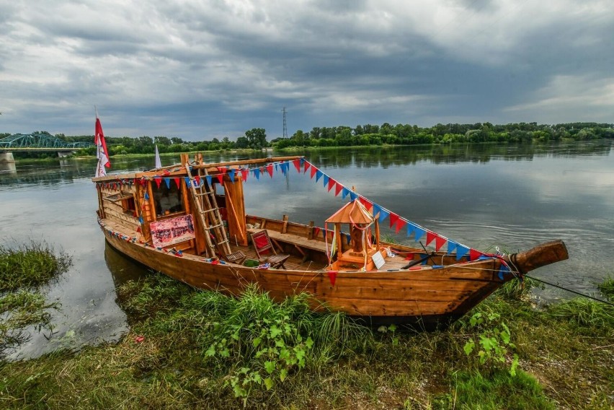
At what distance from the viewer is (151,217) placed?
829 centimetres

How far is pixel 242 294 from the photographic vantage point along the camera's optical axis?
6281mm

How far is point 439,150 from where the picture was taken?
7000 cm

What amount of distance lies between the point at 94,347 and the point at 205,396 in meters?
3.36

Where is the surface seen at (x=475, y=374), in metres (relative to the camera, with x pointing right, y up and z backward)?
(2.44, -2.44, -4.43)

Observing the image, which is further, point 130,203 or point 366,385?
point 130,203

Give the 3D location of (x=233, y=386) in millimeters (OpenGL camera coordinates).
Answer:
(-1024, -2538, -4289)

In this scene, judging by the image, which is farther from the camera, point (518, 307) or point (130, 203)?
point (130, 203)

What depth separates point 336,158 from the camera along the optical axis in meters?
56.2

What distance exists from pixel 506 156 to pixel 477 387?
53.2 meters

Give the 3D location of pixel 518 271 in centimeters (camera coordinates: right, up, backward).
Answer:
(303, -95, -439)

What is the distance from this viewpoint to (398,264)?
6008 millimetres

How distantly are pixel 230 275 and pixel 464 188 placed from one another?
22439mm

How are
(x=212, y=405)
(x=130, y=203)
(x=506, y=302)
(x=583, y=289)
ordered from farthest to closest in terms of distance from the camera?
(x=130, y=203) > (x=583, y=289) > (x=506, y=302) > (x=212, y=405)

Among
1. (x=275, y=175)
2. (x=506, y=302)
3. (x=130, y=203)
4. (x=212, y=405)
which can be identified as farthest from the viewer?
(x=275, y=175)

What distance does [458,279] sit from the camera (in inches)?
187

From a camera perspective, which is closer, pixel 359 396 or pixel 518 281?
pixel 359 396

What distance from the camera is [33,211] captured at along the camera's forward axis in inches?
851

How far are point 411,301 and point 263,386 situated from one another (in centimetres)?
266

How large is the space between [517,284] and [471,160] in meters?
41.9

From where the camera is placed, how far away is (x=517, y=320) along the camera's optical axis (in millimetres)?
5895

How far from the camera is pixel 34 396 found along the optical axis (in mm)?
4359

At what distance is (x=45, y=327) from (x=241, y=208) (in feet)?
17.8
